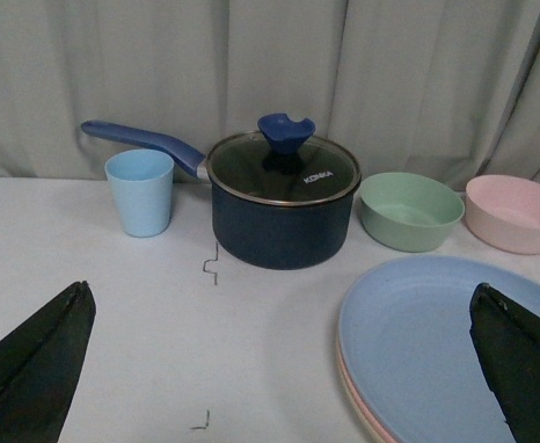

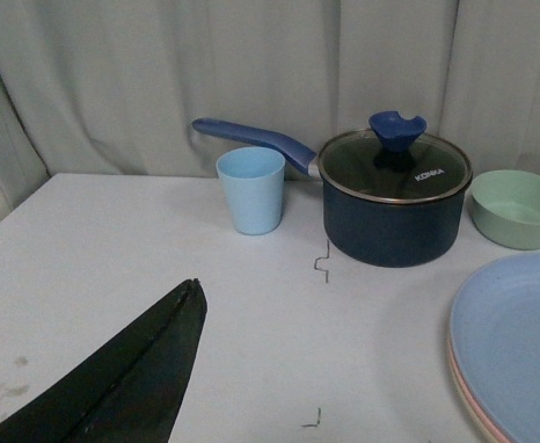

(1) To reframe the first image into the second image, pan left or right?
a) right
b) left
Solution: b
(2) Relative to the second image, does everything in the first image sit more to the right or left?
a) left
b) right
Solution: a
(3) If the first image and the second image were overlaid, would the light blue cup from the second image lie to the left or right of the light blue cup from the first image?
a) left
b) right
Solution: b
